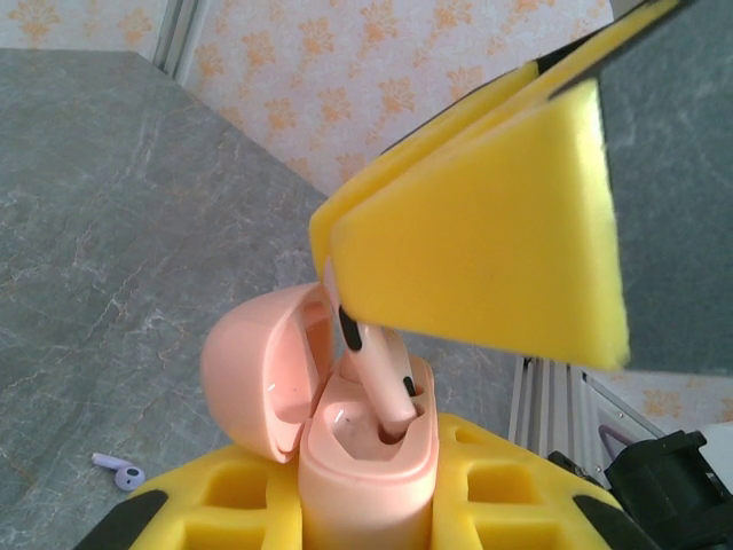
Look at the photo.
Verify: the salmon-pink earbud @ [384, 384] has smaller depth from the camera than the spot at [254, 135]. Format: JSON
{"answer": true}
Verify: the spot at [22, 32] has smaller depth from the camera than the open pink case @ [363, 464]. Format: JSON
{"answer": false}
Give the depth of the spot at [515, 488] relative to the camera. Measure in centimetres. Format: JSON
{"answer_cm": 6.8}
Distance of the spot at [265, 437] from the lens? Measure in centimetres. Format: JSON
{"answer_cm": 6.0}
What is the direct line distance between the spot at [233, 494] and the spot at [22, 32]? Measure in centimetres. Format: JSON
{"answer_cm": 65.5}
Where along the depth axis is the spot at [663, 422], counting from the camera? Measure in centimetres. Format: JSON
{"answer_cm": 65.4}
